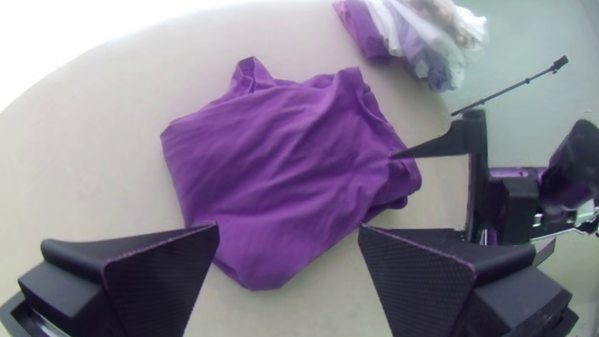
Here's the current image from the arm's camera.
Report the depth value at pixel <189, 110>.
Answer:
Depth: 23.2 centimeters.
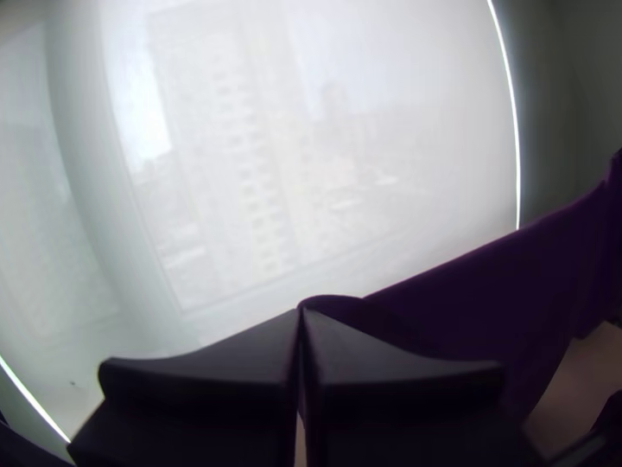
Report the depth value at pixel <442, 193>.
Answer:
Depth: 94.8 centimeters.
